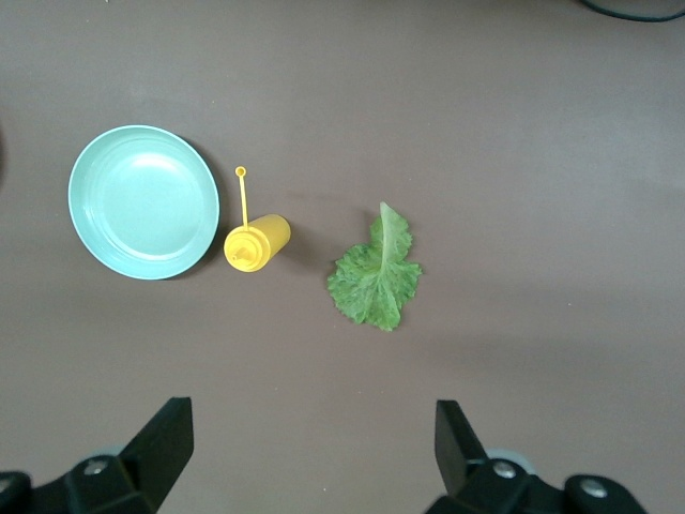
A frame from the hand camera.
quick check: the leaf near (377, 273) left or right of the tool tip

right

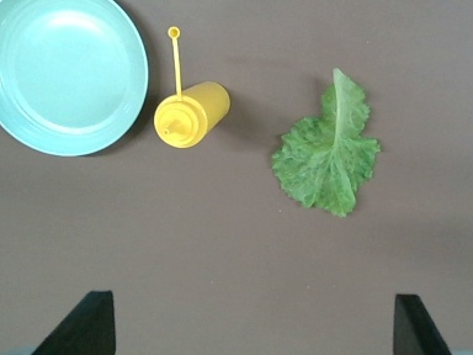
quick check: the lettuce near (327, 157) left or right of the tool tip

right

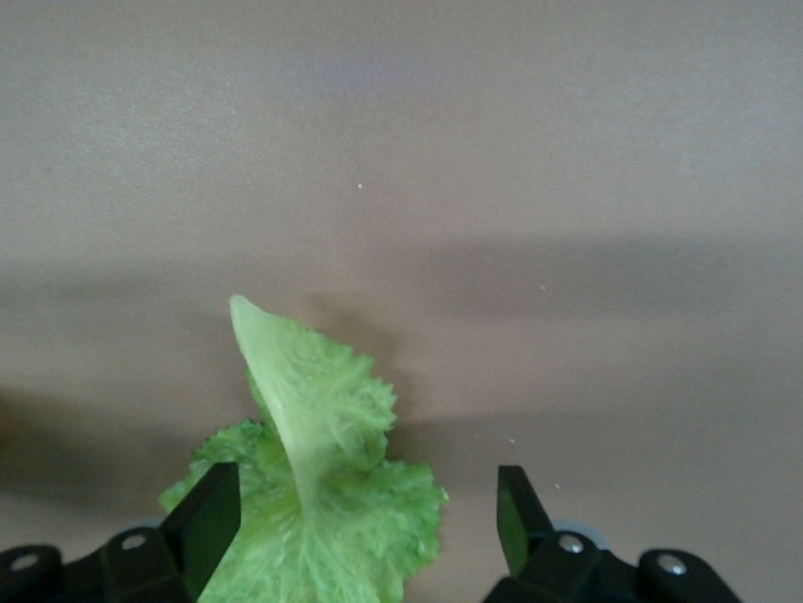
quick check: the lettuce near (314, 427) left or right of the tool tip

left

